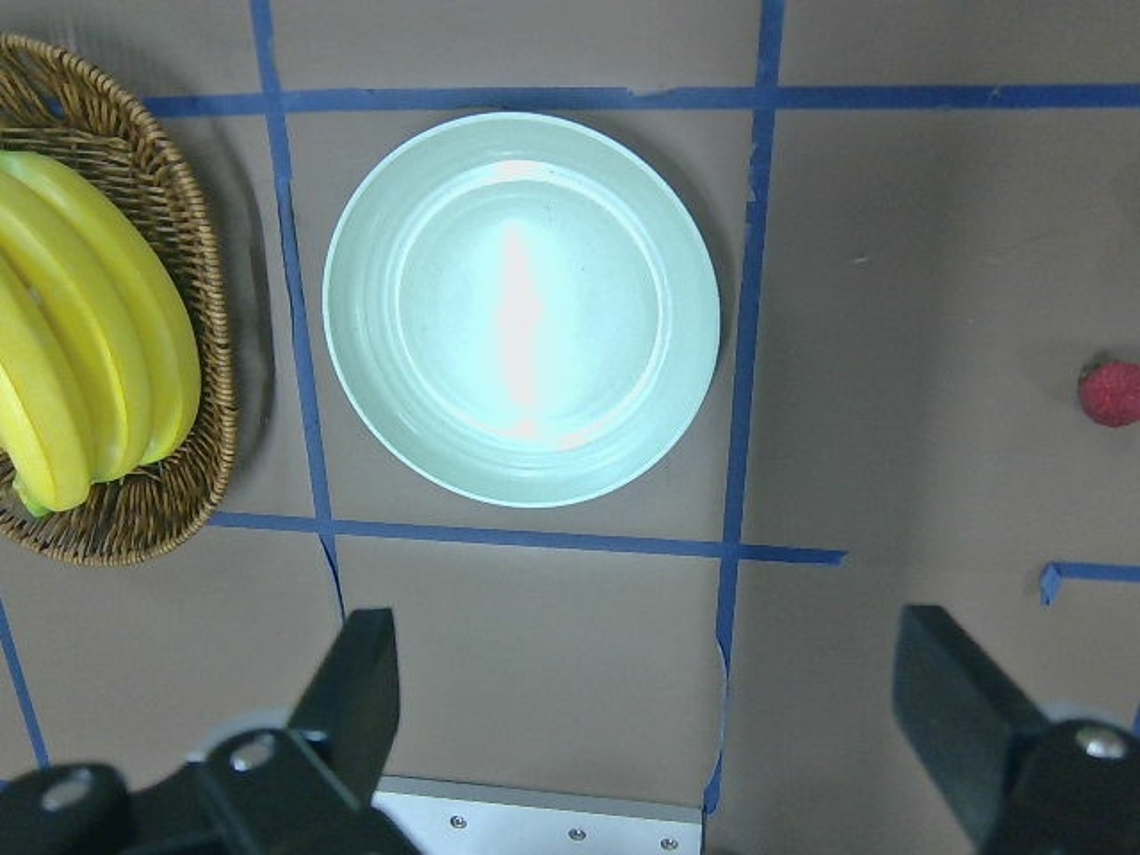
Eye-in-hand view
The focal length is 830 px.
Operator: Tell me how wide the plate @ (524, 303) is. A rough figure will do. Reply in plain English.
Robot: To fit around the plate @ (524, 303), the fingers should spread 20 cm.
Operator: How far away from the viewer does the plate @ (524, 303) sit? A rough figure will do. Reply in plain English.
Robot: Relative to the camera, the plate @ (524, 303) sits at a depth of 42 cm.
